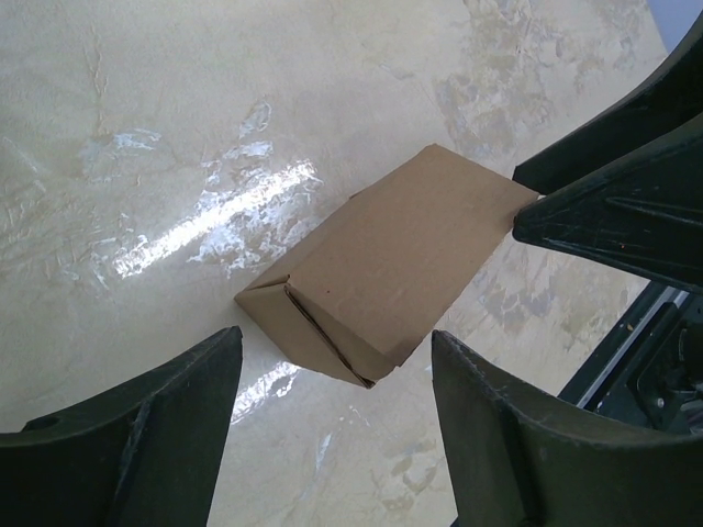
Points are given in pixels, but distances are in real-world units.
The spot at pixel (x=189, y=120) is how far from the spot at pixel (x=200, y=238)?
around 7.4 cm
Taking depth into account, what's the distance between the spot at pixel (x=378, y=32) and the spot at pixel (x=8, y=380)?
around 33.0 cm
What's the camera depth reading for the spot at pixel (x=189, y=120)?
around 26.2 cm
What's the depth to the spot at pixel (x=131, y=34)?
around 25.1 cm
